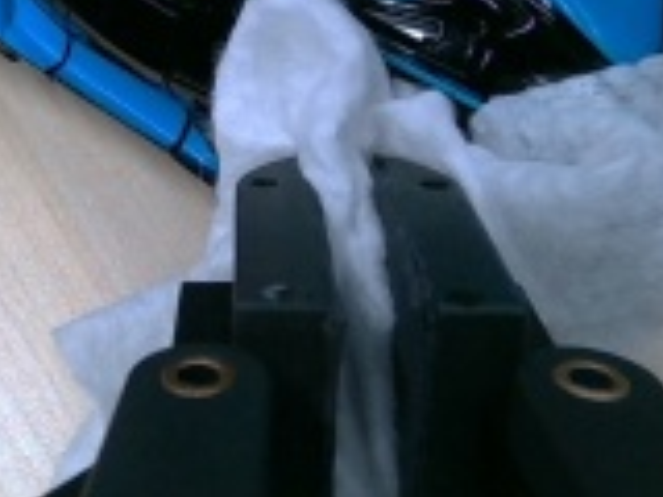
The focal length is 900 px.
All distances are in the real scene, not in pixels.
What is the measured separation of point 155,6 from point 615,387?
101 millimetres

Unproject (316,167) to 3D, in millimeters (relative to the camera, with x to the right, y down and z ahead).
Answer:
(-2, -9, 99)

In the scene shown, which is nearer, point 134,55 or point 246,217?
point 246,217

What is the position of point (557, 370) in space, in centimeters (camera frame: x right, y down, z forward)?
(1.7, 0.9, 7.2)

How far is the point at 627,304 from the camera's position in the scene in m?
0.110

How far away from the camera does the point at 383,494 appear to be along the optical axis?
0.295 feet

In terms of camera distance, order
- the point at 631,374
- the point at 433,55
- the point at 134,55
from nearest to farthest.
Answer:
the point at 631,374 → the point at 433,55 → the point at 134,55

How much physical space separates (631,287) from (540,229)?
0.046ft

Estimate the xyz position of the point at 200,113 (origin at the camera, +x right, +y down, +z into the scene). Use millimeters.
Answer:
(-22, -22, 145)

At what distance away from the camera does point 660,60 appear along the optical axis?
10.3cm

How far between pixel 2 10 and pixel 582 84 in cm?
9.8

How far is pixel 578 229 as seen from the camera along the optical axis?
103mm

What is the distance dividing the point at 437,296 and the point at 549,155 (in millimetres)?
38

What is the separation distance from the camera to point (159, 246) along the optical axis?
146 mm

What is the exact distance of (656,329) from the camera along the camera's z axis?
0.396ft

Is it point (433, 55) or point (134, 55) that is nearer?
point (433, 55)

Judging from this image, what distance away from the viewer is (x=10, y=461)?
133 mm

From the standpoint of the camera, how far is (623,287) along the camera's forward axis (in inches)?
4.26

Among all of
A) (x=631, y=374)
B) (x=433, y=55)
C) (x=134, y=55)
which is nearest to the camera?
(x=631, y=374)

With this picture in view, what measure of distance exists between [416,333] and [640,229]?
1.43 inches

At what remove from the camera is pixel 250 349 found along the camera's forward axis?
7.5cm
